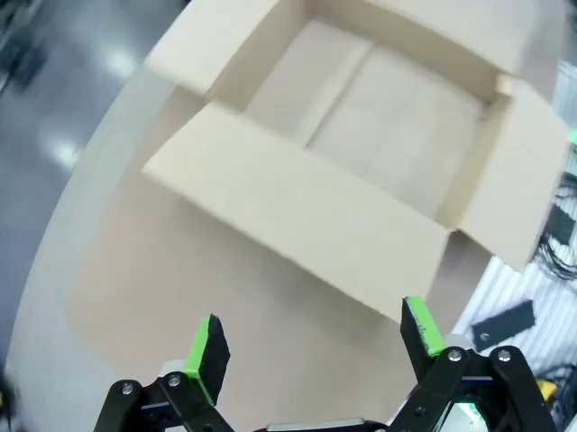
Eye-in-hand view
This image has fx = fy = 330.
The vector from the open cardboard box at (x=397, y=117) to pixel (x=50, y=175) has a length of 199.0 cm.
From the look of it, the open cardboard box at (x=397, y=117) is 46.6 cm from the camera.
Pixel (x=186, y=408) is at a depth of 8.5 cm.
The range from the camera to pixel (x=535, y=42) is 43.7 cm.
Comparing pixel (x=184, y=175) with pixel (x=50, y=175), the nearer to the camera is pixel (x=184, y=175).
From where the picture was taken, pixel (x=431, y=63) is about 44.9 cm away.
Measured from the camera, pixel (x=166, y=224) is 50.5 cm away.
